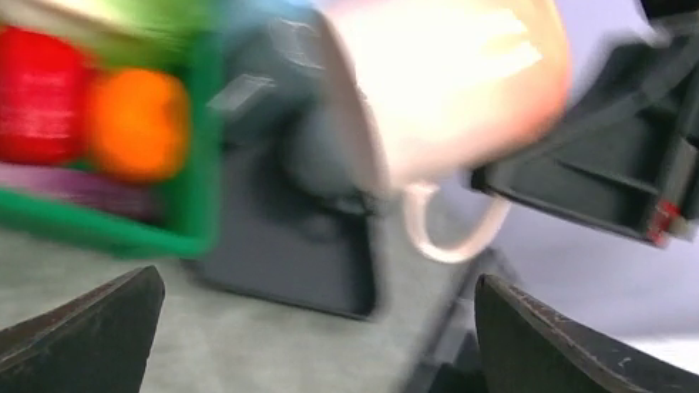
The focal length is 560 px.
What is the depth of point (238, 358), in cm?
44.7
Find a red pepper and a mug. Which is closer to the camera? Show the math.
Red pepper: pixel (30, 114), depth ≈ 33.7 cm
Mug: pixel (447, 64), depth ≈ 21.2 cm
Compare the depths: 21.2 < 33.7
Closer: mug
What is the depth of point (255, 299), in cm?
48.2
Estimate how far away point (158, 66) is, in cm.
42.9
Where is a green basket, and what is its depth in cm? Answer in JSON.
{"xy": [188, 231], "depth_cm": 39.6}
